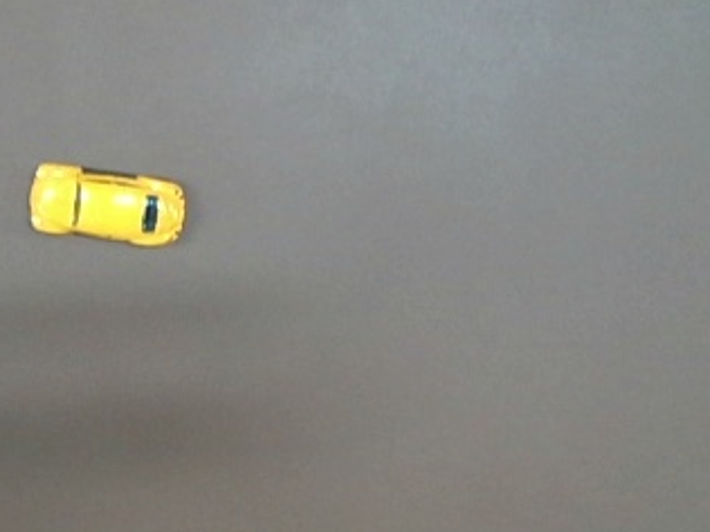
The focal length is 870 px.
the spot at pixel 371,353 to the yellow car at 104,207 straight line = 8 inches.
